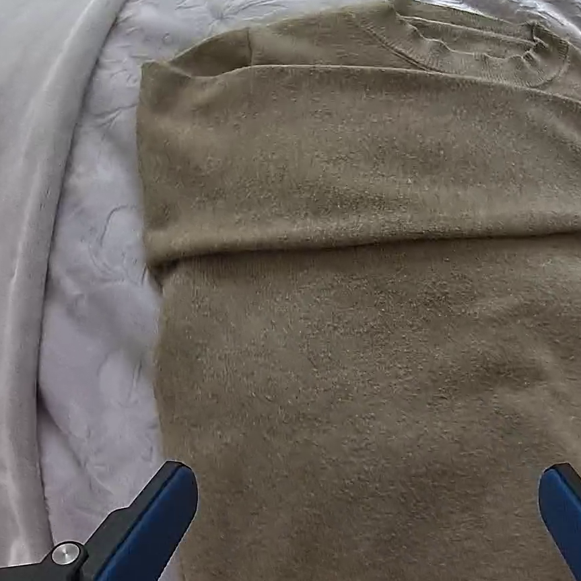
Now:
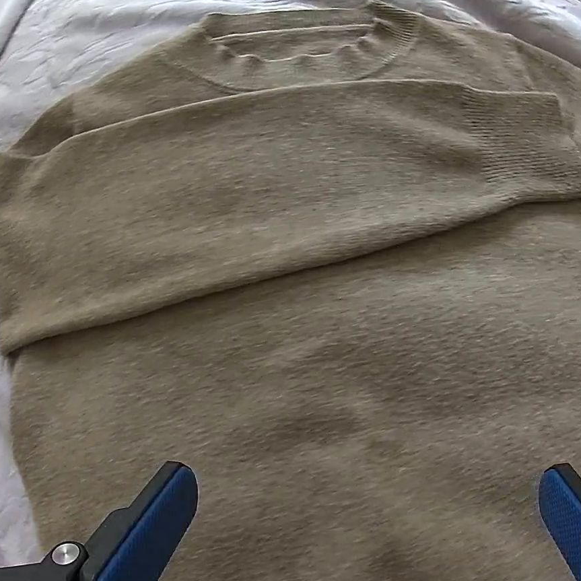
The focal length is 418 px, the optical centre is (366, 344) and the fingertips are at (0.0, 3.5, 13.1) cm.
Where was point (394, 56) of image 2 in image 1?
[553, 74]
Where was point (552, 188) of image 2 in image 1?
out of view
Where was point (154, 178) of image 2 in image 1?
[354, 124]
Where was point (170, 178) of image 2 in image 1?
[372, 129]
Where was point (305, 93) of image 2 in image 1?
[491, 87]
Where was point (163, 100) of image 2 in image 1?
[355, 57]
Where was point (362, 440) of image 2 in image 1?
[546, 388]
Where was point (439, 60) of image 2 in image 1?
out of view
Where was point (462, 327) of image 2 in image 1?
out of view
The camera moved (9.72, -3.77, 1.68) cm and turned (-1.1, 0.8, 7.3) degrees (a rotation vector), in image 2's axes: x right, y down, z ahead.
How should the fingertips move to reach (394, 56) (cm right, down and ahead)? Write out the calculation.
Same point in image 1: (553, 74)
Lens distortion: too large to triangulate
Depth ≈ 23.7 cm
Right of the camera ≈ 2.0 cm
Down from the camera ≈ -19.9 cm
From the fingertips = (right, down, depth) − fingertips = (2.0, -19.9, 23.7) − (0.0, 3.5, 13.1) = (2.0, -23.4, 10.6) cm
Between the fingers? no
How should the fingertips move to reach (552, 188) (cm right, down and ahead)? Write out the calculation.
Same point in image 1: out of view, so can't triangulate
Depth ≈ 23.4 cm
Right of the camera ≈ 11.9 cm
Down from the camera ≈ -9.9 cm
From the fingertips = (right, down, depth) − fingertips = (11.9, -9.9, 23.4) − (0.0, 3.5, 13.1) = (11.9, -13.4, 10.3) cm
Between the fingers? no
